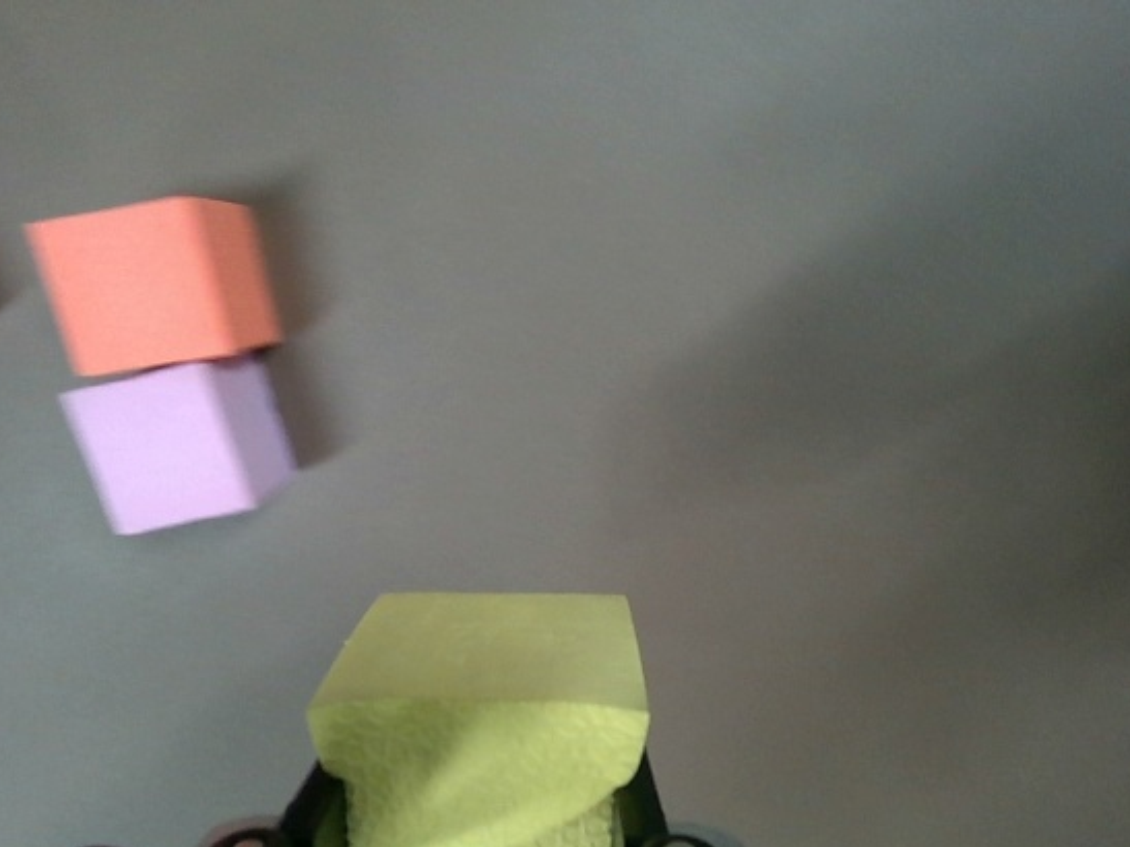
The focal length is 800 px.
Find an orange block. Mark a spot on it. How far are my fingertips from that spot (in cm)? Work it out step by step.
Where the fingertips would meet: at (484, 807), depth ≈ 16.4 cm
Orange block: at (160, 279), depth ≈ 30.3 cm
Forward = object depth - fingertip depth = 30.3 - 16.4 = 13.9 cm
Right of the fingertips ≈ -13.3 cm
Down from the fingertips ≈ -14.8 cm
Straight-line distance = sqrt(forward^2 + right^2 + down^2) = sqrt(13.9^2 + (-13.3)^2 + (-14.8)^2) = 24.3 cm
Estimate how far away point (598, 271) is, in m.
0.36
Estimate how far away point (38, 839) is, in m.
0.45
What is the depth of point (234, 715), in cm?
42.6
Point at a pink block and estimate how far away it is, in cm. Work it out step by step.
Pixel: (182, 443)
Opposite edges: (90, 468), (279, 421)
Size in pixels = sqrt((279 - 90)^2 + (468 - 421)^2) = 195 px
Real size ≈ 8.0 cm
Depth = focal length * real size / size in pixels = 800 * 8.0 / 195 = 32.8 cm
